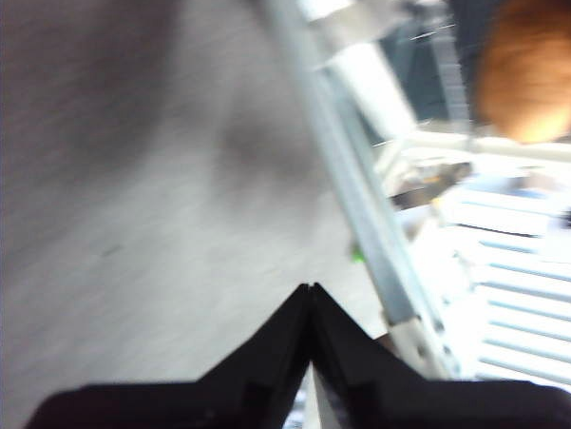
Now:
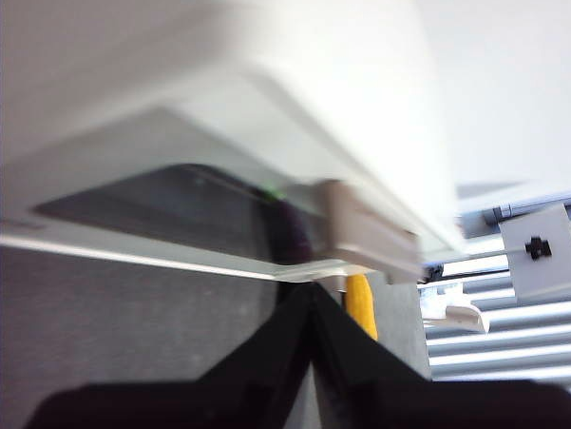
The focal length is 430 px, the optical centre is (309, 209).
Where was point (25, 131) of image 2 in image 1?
out of view
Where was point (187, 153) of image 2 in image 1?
out of view
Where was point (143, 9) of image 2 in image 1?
out of view
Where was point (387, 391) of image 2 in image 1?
on the gripper
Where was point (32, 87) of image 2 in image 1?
out of view
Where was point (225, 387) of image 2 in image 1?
on the gripper
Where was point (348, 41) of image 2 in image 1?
out of view
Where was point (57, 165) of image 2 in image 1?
out of view
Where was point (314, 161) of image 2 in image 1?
out of view
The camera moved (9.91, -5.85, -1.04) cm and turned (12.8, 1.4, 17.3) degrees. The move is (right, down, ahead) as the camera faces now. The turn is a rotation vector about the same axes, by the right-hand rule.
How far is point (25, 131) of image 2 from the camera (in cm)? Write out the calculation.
Same point in image 1: out of view, so can't triangulate
Depth ≈ 10.5 cm
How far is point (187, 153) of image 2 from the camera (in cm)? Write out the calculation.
Same point in image 1: out of view, so can't triangulate
Depth ≈ 12.5 cm
